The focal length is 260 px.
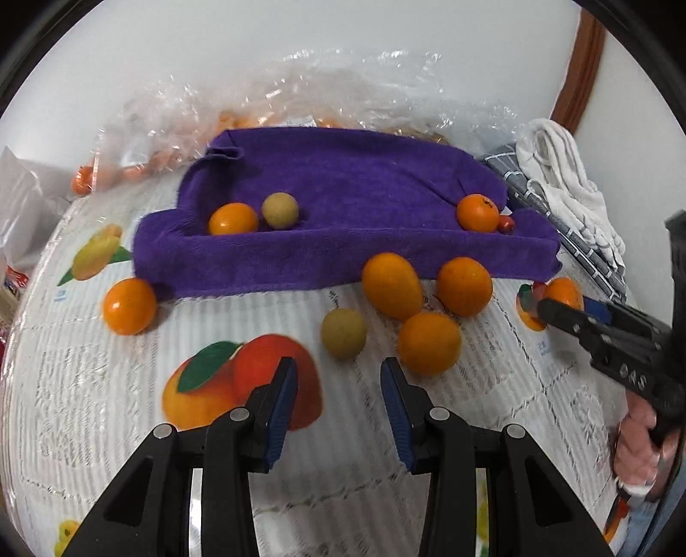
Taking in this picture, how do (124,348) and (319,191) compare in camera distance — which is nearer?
(124,348)

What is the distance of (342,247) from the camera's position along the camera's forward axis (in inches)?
5.69

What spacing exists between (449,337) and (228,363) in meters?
0.11

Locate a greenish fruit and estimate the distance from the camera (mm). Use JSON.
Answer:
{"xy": [344, 334], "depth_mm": 125}

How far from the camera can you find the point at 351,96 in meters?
0.29

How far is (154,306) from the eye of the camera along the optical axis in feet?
0.41

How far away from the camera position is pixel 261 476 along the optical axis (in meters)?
0.09

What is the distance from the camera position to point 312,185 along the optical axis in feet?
0.75

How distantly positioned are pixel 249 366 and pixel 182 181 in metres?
0.14

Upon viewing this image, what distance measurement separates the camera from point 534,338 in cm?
16.3

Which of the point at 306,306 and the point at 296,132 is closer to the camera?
the point at 306,306

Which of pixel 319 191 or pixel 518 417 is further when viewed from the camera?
pixel 319 191

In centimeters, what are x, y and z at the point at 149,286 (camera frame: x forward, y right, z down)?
(12.2, -10.9, -0.6)

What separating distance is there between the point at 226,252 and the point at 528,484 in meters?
0.15

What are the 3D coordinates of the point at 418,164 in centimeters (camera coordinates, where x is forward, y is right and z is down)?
(29.6, 10.1, -17.0)

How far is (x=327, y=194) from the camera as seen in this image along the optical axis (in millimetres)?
223

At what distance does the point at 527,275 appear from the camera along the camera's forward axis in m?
0.20

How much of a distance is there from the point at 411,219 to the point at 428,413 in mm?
184
